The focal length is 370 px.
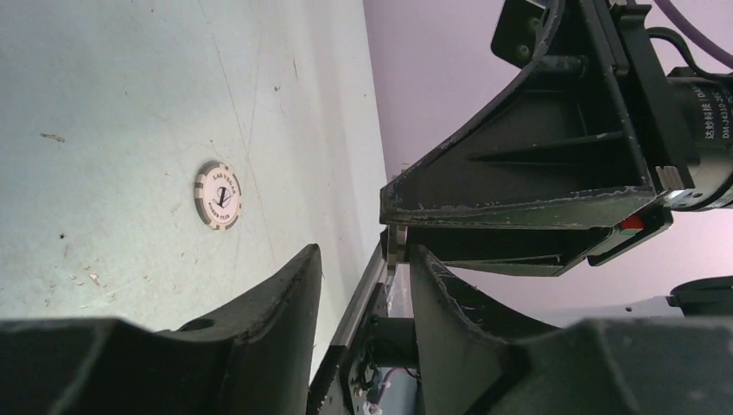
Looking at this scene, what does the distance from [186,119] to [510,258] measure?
180mm

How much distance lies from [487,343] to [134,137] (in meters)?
0.176

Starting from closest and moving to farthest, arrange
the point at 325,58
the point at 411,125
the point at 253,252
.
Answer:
the point at 253,252 → the point at 325,58 → the point at 411,125

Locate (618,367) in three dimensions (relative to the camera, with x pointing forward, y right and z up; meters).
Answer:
(0.032, 0.021, -0.014)

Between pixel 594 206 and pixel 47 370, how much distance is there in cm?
12.7

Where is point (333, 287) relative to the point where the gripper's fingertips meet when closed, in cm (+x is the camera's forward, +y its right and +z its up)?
(24.9, -3.6, -6.7)

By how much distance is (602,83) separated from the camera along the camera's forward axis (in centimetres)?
12.9

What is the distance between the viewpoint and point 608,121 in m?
0.124

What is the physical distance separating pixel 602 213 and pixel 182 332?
0.396ft

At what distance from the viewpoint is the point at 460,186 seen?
126mm

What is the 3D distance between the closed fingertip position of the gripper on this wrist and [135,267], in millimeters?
103

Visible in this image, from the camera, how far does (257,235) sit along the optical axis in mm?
260

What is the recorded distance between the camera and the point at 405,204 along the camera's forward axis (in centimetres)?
12.4

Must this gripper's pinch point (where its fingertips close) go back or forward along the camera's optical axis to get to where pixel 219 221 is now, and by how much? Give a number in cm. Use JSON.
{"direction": "forward", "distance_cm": 7.0}

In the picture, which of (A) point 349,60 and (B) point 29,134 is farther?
(A) point 349,60

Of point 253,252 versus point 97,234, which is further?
point 253,252

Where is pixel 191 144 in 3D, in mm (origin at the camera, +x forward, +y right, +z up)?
(203, -97, 35)

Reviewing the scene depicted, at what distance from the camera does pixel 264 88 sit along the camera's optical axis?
0.281m

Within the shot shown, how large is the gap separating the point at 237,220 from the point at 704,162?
0.764ft

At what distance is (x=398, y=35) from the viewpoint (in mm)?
641

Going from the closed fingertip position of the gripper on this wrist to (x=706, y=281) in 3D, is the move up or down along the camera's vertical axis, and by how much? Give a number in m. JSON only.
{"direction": "down", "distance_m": 0.053}

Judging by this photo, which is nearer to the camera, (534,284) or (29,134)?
(29,134)

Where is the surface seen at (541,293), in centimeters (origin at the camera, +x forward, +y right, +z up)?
(72.1, 33.7, -16.5)

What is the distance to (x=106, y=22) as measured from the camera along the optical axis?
0.157 meters

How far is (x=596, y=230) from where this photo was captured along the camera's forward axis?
0.140 meters

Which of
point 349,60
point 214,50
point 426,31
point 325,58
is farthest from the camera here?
point 426,31

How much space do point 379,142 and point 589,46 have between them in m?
0.515
